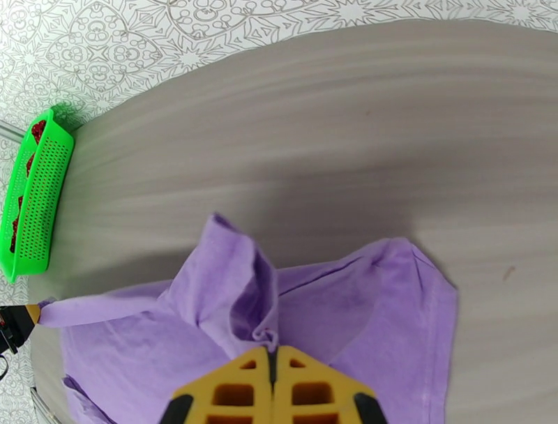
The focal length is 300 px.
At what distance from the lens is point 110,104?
48.4cm

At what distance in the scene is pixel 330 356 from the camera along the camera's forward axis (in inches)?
8.32

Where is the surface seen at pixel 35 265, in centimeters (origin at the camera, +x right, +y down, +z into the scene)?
(-49.1, 10.1, 42.6)

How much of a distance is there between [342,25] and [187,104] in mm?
228

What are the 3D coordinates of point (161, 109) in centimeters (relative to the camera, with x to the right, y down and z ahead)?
(-16.8, -15.3, 38.1)

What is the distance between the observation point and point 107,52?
1.125 ft

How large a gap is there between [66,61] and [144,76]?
0.518ft

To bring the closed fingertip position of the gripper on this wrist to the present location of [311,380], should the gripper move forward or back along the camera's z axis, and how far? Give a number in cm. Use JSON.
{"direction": "back", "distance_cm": 2.1}

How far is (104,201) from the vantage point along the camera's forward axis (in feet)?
1.289

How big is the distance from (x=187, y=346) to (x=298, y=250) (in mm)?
157

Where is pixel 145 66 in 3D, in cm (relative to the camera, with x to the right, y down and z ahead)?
(-21.2, -24.0, 39.0)

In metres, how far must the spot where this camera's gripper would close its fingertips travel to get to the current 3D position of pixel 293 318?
0.145

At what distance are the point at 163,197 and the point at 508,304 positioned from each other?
37.2cm

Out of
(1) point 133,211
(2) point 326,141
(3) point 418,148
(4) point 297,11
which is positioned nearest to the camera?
(3) point 418,148

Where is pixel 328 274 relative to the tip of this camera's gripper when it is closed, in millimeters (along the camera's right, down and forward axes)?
(39, -2, 138)

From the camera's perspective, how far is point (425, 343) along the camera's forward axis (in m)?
0.187

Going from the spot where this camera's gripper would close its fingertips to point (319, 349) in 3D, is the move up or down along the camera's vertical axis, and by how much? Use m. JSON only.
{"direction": "down", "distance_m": 0.058}

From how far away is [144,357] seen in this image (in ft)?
0.973

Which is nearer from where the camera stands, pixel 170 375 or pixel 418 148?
pixel 418 148

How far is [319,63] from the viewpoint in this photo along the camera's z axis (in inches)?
11.21

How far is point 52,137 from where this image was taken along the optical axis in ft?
1.431

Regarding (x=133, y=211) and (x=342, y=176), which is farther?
(x=133, y=211)

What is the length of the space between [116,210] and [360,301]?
13.49 inches

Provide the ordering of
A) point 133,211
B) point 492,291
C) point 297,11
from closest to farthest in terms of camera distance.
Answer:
point 492,291 → point 297,11 → point 133,211

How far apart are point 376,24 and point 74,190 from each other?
1.841 feet

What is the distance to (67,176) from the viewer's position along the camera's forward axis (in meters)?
0.490
